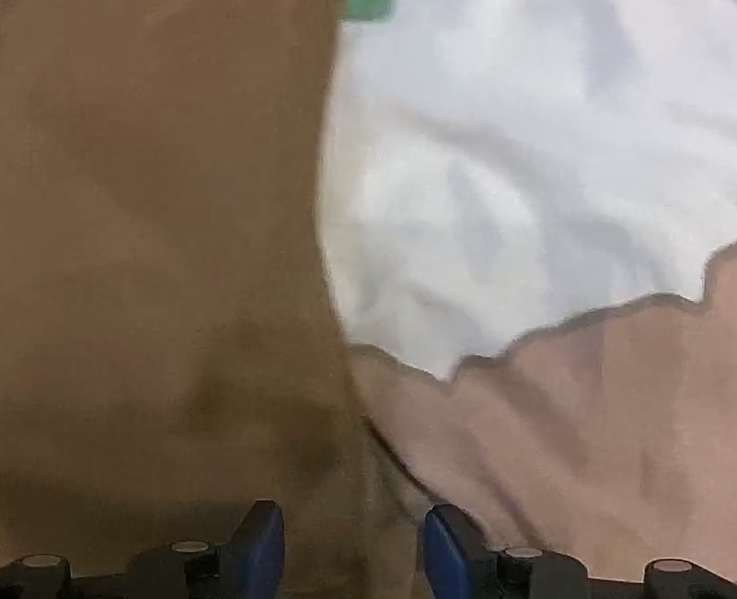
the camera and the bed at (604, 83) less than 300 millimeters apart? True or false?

true

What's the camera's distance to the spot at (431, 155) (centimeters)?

Depth: 19.2 centimeters.

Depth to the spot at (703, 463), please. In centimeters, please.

About 14.2 centimeters from the camera.

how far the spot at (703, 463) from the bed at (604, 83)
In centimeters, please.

10.8 centimeters

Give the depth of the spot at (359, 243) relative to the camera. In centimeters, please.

Looks like 18.8 centimeters.

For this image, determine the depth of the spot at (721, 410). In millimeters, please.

It's 144 millimeters away.

